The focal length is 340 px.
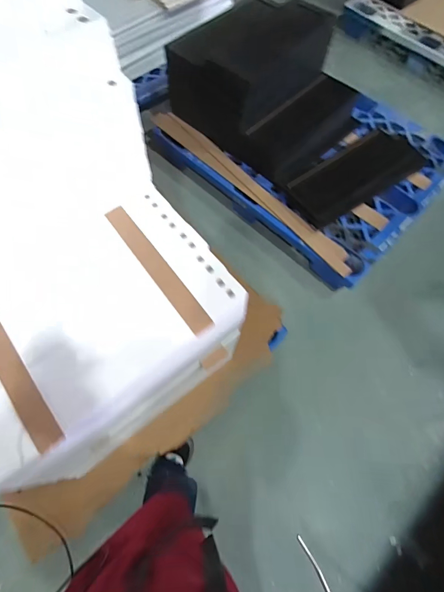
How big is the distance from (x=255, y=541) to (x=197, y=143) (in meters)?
1.624

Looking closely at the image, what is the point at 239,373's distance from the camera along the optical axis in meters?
1.117

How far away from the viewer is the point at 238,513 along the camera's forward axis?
1075 mm

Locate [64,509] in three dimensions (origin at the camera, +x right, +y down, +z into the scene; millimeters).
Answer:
(-409, 554, 861)

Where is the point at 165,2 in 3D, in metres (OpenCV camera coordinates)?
(-0.274, -1.412, 1.615)

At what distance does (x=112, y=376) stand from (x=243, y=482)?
725mm

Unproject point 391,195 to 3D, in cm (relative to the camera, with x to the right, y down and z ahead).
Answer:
(73.8, -44.2, 148.6)

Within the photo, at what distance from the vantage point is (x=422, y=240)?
1670 millimetres

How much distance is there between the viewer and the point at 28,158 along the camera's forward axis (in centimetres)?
65.4

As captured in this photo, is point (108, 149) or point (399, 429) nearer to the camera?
point (108, 149)

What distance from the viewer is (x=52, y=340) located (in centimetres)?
63.1

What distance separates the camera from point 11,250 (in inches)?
27.34

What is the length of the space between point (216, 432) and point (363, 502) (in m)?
0.531

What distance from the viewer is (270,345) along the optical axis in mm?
1164

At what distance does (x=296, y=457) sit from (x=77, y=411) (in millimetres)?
821

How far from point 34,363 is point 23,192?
34.9 cm

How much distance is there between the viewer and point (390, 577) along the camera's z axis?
102.2cm

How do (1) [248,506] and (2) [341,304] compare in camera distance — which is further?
(2) [341,304]

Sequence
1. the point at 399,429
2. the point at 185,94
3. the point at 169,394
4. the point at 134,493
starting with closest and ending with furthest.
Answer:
the point at 169,394 → the point at 134,493 → the point at 399,429 → the point at 185,94

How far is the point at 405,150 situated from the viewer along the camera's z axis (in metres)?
1.434

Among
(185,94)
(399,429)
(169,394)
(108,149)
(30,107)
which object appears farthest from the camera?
(185,94)

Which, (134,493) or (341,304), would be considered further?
(341,304)

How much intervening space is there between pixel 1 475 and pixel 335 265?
1230 mm
